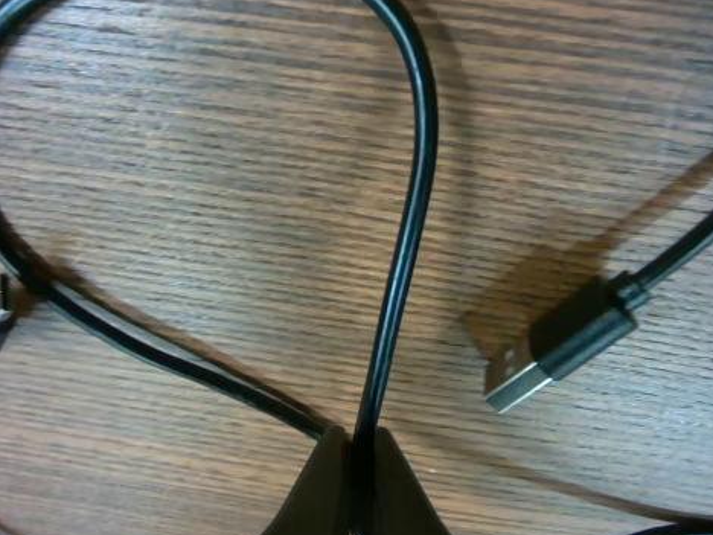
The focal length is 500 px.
* **the surface at (223, 424) depth value:** 118mm
* **3D distance between the surface at (32, 462) and the USB plug at (556, 349):** 138mm
* **the USB plug at (556, 349) distance from lens:** 86mm
